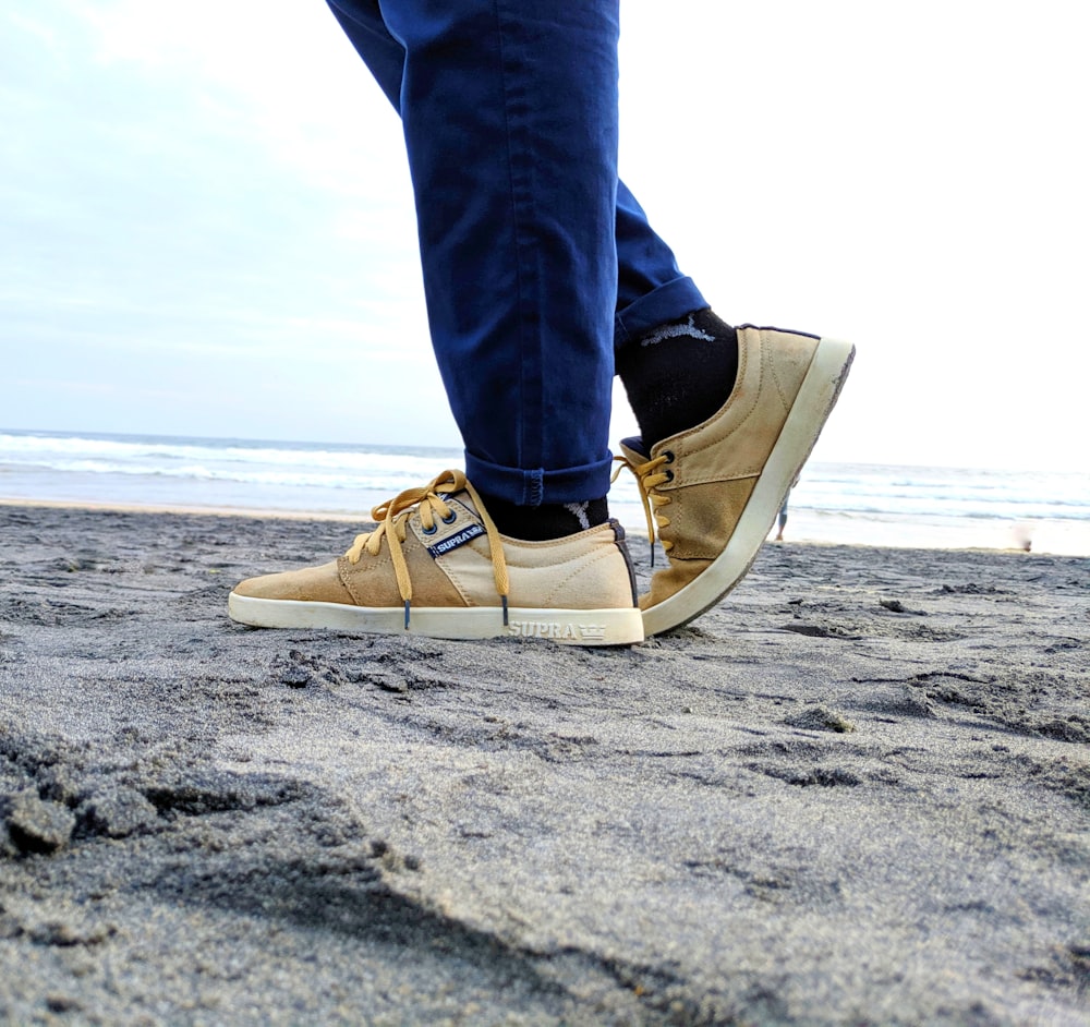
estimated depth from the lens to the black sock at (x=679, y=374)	95.7 centimeters
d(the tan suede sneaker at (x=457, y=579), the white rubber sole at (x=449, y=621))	3.1 centimeters
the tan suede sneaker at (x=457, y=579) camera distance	92.6 centimeters
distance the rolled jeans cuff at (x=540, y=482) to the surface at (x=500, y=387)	7.5 centimeters
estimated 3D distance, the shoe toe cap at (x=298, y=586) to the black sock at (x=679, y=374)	32.0 centimeters
